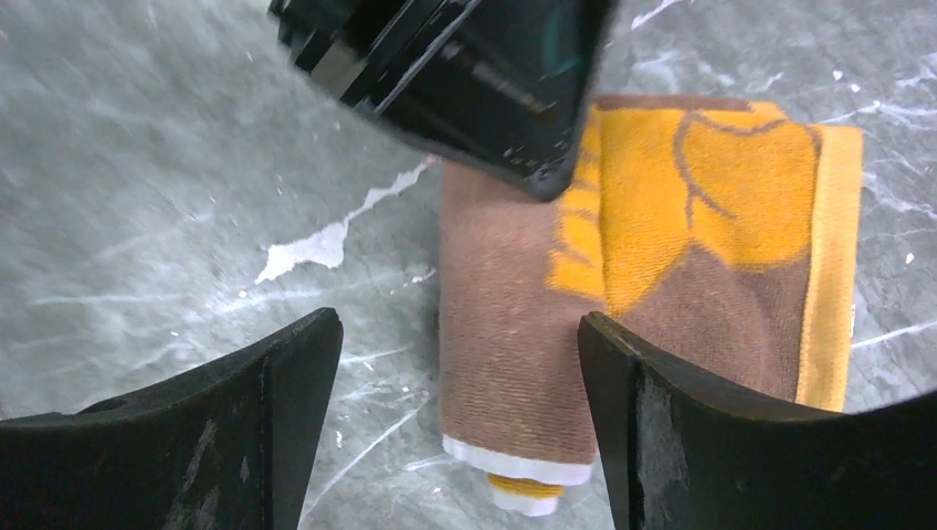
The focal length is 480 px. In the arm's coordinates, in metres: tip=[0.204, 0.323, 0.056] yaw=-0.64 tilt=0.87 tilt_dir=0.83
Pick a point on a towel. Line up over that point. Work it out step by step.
Towel: pixel (691, 240)
Spot straight below the gripper: (457, 320)
Offset right in the picture ≈ 0.090 m
Offset up in the picture ≈ 0.027 m
Picture right, in the arm's axes = (cos(yaw), sin(yaw)) = (cos(-0.64), sin(-0.64)) = (0.802, -0.597)
Picture up, in the arm's axes = (-sin(yaw), cos(yaw)) = (0.597, 0.802)
Move = offset right · picture right + offset up · picture up = 0.090 · (0.802, -0.597) + 0.027 · (0.597, 0.802) = (0.088, -0.032) m
Target = tip + move = (0.204, 0.323) + (0.088, -0.032) = (0.292, 0.291) m
Length of the move = √(0.088² + (-0.032)²) = 0.094 m
Already lined up (within 0.02 m)? 0.094 ≥ 0.02, so no
